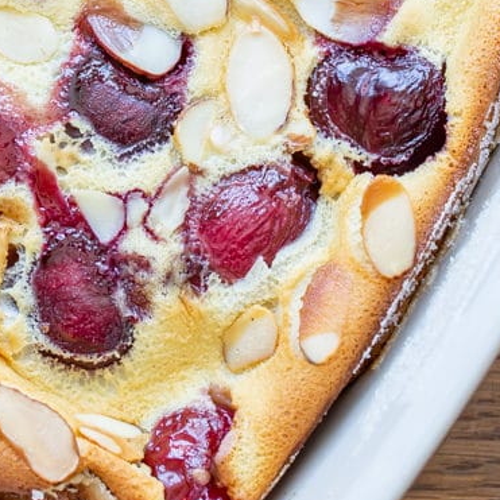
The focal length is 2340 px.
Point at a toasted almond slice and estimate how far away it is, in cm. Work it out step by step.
Location: (259, 82)
Opposite edges: (256, 30), (262, 139)
Apparent size = sqrt((262 - 256)^2 + (139 - 30)^2) = 109 px
Real size ≈ 1.6 cm
Depth = focal length * real size / apparent size = 2340 * 1.6 / 109 = 34.3 cm
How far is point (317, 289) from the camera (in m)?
0.325
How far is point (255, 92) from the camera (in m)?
0.329
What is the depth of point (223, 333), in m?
0.328
